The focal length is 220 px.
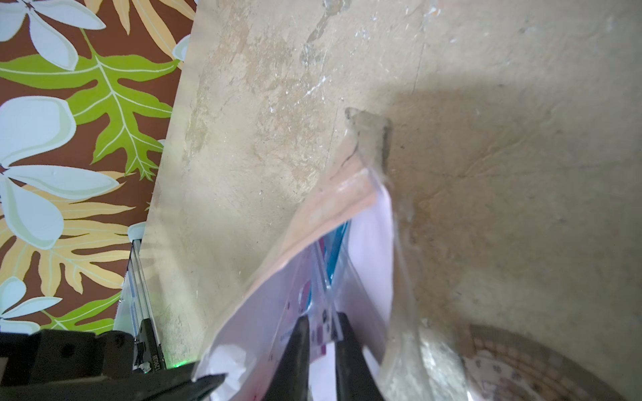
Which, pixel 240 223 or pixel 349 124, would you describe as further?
pixel 240 223

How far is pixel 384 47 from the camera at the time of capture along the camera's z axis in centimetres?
13.9

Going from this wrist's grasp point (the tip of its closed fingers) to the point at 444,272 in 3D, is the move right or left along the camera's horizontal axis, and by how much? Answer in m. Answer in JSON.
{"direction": "right", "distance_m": 0.059}

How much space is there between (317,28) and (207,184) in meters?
0.210

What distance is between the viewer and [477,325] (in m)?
0.097

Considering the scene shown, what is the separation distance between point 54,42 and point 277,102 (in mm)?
408

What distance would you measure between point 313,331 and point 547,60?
143 millimetres

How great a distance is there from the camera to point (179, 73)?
45.3cm

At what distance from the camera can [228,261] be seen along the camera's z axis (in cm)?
23.7

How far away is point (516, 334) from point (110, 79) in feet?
1.940

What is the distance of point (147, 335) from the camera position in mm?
369

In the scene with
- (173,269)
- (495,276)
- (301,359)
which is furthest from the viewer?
(173,269)

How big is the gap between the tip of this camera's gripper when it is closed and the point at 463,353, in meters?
0.064

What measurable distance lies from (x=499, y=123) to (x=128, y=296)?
2.253 ft

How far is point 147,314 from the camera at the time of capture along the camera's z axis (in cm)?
40.4

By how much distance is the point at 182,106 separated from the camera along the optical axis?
1.262 ft

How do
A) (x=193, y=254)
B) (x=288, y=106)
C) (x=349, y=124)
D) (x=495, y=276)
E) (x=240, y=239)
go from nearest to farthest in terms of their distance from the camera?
(x=495, y=276) → (x=349, y=124) → (x=288, y=106) → (x=240, y=239) → (x=193, y=254)

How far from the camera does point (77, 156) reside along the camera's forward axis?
405 mm

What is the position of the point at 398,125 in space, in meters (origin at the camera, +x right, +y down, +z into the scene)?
(0.045, -0.040, 0.128)

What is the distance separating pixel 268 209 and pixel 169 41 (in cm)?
43.4

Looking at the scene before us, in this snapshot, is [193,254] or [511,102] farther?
[193,254]

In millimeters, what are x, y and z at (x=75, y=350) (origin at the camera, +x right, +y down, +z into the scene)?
(-140, 81, 129)

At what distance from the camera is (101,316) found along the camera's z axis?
1.766 feet

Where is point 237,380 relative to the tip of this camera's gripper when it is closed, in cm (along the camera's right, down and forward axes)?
(-4.0, 3.1, 1.4)

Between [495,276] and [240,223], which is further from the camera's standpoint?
[240,223]

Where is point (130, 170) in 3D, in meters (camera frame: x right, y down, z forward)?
(-0.390, -0.056, 0.465)

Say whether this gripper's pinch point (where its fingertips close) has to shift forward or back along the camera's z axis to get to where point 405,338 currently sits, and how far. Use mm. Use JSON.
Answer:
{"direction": "forward", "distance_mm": 20}
